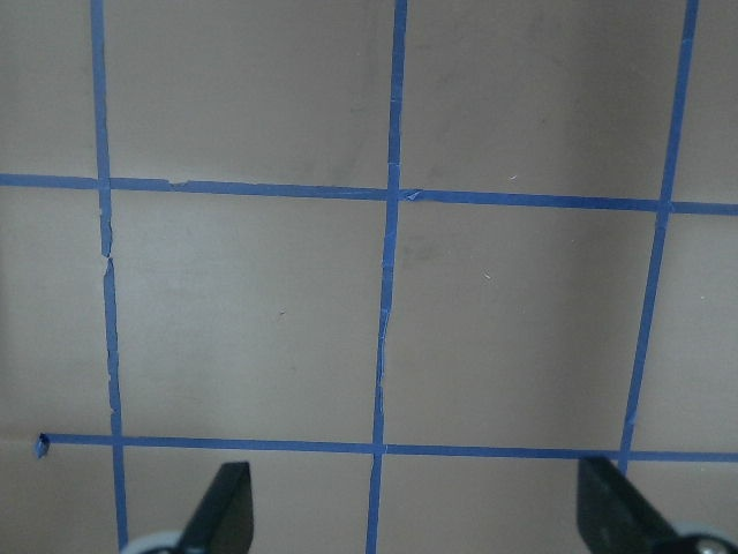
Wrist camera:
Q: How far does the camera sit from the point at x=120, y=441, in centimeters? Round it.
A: 50
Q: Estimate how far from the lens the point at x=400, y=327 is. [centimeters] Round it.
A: 48
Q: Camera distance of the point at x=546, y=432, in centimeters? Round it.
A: 51
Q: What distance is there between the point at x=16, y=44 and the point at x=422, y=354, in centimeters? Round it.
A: 42
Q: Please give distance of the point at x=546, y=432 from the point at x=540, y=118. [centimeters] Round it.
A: 29
